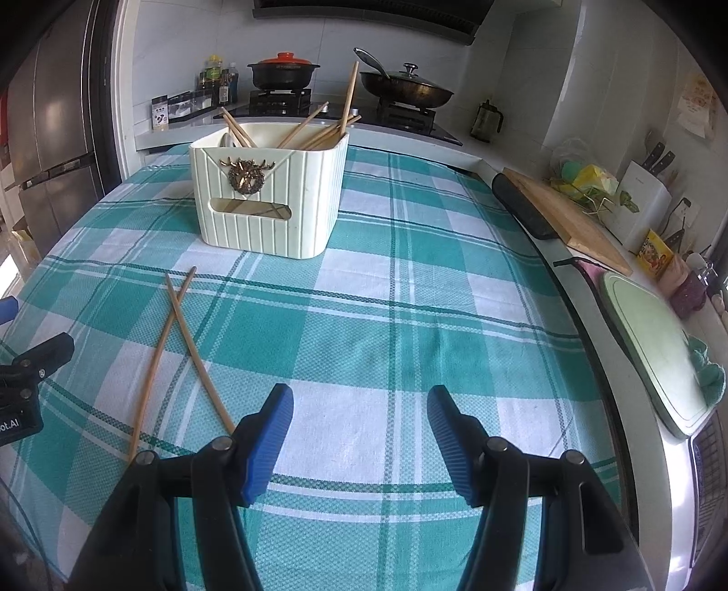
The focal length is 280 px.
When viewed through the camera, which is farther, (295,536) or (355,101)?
(355,101)

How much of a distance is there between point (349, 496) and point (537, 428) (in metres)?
0.176

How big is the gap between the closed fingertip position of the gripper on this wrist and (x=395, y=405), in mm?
89

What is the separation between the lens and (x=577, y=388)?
0.777 feet

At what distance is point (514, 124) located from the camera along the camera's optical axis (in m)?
0.737

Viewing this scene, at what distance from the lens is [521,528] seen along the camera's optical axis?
0.133 ft

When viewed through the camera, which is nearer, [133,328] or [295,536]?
[295,536]

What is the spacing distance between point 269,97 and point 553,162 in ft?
3.042

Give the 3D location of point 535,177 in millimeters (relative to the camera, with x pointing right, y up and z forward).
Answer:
(569, 439, 688)

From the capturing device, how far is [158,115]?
0.517 metres

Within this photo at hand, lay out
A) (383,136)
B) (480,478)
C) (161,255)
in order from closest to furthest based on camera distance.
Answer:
(480,478)
(161,255)
(383,136)

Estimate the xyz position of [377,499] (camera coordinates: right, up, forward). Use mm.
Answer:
(13, -123, 156)

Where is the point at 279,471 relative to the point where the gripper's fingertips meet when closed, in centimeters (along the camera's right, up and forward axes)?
(-5.4, -6.8, 3.1)

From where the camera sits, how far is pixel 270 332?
233mm

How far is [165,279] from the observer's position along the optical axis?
0.823ft

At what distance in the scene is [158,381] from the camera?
0.586ft

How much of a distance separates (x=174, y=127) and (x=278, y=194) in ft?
2.328

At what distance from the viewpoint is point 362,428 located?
0.626 feet

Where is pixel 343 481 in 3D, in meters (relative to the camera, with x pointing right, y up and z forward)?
(-0.010, -0.111, 0.162)

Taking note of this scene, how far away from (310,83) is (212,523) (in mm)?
1331

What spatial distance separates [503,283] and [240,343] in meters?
0.319

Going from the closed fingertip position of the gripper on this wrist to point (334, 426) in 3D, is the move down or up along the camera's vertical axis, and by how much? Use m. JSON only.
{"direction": "down", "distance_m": 0.043}

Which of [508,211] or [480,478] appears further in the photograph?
[508,211]

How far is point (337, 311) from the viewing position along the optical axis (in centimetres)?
26.1

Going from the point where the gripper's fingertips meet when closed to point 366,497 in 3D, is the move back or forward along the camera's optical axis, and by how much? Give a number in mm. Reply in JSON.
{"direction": "forward", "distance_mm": 28}

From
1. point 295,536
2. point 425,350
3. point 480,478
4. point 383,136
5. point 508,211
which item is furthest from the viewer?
point 383,136

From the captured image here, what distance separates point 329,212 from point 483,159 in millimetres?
576
